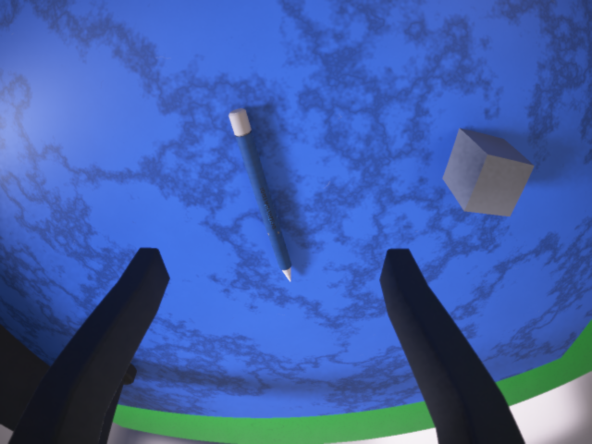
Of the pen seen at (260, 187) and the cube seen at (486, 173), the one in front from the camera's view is the cube.
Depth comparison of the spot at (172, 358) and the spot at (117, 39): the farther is the spot at (172, 358).
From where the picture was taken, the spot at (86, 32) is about 12.2 cm away.
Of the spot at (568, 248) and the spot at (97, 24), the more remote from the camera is the spot at (568, 248).
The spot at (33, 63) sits 12.8 cm from the camera.
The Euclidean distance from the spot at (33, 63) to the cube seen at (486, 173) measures 27.6 cm.
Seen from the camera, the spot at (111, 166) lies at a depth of 17.7 cm.
